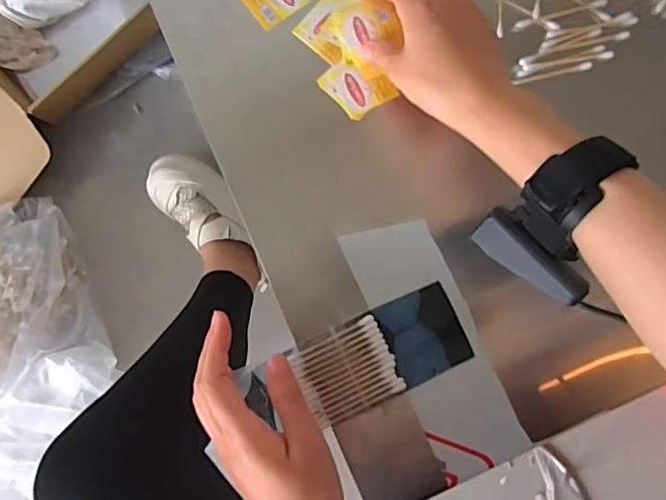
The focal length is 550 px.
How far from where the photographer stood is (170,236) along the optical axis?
3.013ft

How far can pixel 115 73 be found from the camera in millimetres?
869

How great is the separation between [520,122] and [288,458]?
236 millimetres

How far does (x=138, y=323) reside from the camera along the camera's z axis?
0.904 meters

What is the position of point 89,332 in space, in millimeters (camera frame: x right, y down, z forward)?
(-312, 101, 713)

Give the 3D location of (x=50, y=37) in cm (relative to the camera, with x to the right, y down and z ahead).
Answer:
(-46.8, -35.3, 86.8)

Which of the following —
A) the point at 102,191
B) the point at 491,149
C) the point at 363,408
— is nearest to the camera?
the point at 491,149

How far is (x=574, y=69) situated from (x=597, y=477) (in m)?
0.681

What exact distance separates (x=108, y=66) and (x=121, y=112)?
0.075 metres

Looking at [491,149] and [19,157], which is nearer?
[491,149]

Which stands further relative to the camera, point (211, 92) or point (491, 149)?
point (211, 92)

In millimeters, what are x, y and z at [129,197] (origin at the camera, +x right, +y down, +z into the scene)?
(-334, -90, 891)

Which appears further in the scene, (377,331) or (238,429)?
(377,331)

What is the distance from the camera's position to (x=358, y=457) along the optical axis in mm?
407

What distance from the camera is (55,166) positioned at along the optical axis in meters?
0.853

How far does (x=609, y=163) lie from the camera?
277 mm

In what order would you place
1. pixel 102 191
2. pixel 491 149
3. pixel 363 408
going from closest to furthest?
pixel 491 149 < pixel 363 408 < pixel 102 191

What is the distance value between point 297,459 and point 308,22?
313mm

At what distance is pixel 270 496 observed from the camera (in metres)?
0.339

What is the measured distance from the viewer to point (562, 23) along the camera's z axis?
41.4cm

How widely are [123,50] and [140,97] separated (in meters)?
0.078

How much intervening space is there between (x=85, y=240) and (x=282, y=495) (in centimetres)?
67.1

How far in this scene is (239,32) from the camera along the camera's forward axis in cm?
41.7
